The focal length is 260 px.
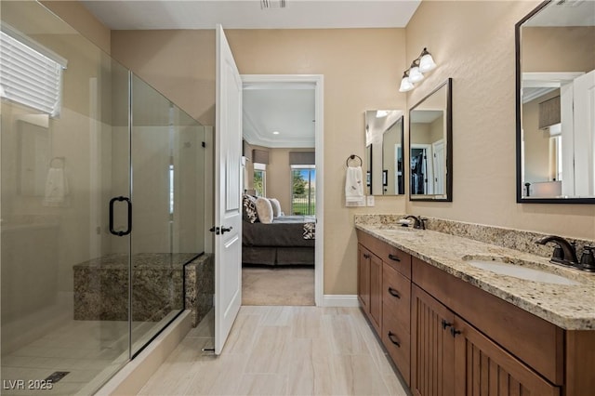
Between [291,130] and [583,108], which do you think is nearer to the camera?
[583,108]

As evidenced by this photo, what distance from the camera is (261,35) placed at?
8.81 ft

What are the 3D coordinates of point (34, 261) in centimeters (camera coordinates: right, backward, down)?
(-189, -188, 46)

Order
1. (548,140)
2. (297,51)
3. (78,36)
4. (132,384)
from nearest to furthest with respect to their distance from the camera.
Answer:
(548,140)
(132,384)
(78,36)
(297,51)

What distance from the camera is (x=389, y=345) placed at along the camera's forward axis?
1.71 m

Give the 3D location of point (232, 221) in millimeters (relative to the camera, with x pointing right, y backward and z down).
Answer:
(-564, -2279, 207)

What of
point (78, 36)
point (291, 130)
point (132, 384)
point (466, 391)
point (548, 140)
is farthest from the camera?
point (291, 130)

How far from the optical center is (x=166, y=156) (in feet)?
8.34

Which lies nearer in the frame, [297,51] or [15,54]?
[15,54]

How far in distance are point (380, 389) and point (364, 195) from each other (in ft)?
5.35

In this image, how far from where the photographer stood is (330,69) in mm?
2682

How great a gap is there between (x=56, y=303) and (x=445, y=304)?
2591 mm

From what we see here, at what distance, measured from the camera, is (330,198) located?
2.68m

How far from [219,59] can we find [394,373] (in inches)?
93.4

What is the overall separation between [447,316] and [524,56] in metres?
1.30

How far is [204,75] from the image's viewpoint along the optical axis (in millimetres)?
2693

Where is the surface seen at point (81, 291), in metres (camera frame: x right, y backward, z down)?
(-1.69, -2.05, 0.73)

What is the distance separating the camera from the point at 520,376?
0.71 metres

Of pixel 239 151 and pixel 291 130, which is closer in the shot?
pixel 239 151

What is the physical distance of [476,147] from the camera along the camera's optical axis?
1650mm

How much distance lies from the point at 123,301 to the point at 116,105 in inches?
66.9

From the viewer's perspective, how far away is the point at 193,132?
2619mm

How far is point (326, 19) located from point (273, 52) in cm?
60
